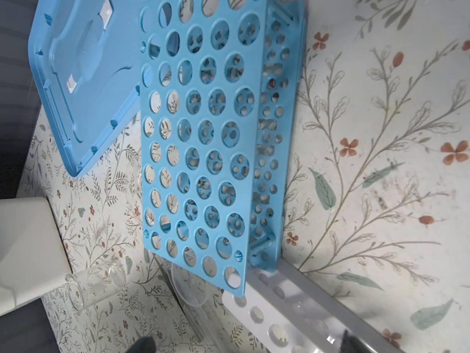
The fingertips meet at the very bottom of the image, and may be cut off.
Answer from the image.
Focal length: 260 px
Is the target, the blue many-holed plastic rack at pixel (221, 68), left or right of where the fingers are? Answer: Left.
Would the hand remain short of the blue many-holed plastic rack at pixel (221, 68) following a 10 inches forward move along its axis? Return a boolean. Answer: False
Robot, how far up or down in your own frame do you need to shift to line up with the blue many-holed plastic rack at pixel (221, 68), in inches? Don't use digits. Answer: Up by three inches.
